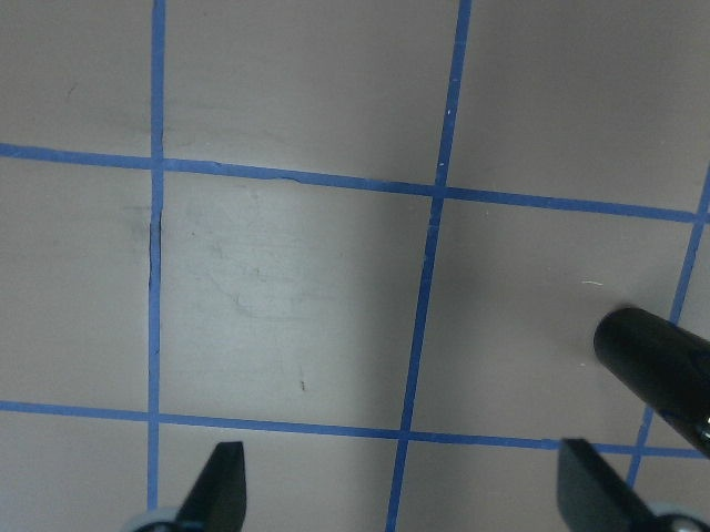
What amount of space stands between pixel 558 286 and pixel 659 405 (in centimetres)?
13.0

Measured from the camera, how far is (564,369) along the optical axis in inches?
19.44

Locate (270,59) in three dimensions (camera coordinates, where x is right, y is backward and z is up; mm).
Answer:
(-73, -415, 167)

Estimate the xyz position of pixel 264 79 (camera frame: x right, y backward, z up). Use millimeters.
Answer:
(-78, -418, 152)

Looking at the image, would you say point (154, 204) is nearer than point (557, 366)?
Yes

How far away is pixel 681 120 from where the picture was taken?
0.440 m

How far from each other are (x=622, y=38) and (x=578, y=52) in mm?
38

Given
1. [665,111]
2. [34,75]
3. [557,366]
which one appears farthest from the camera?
[557,366]

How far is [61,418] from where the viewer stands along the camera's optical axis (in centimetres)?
48.3

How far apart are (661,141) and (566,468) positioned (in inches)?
15.85

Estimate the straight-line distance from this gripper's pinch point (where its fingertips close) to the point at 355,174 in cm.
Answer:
31.2

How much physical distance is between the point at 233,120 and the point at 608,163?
32.4cm

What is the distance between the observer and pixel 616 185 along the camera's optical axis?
45.2 centimetres

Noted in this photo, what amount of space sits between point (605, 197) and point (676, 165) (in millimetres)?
67

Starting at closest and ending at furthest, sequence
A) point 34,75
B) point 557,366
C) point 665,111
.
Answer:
point 34,75, point 665,111, point 557,366

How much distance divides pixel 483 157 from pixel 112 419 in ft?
1.372

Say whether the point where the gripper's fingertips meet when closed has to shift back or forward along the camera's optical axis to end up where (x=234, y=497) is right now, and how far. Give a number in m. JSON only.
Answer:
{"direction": "back", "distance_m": 0.027}

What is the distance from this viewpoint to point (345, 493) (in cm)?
51.6

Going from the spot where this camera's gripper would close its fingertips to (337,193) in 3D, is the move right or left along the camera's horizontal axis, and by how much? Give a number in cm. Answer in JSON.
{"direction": "left", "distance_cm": 3.1}

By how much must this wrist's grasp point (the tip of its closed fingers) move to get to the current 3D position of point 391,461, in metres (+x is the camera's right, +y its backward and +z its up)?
(0.019, -0.349, -0.137)

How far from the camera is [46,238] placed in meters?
0.442

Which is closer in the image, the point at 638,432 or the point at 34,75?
the point at 34,75

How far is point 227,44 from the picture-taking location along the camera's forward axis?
411 millimetres

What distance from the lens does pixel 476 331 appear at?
18.89 inches

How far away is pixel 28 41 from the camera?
404mm

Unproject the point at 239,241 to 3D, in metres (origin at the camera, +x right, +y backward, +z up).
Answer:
(-0.106, -0.450, 0.021)

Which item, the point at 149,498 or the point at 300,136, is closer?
the point at 300,136
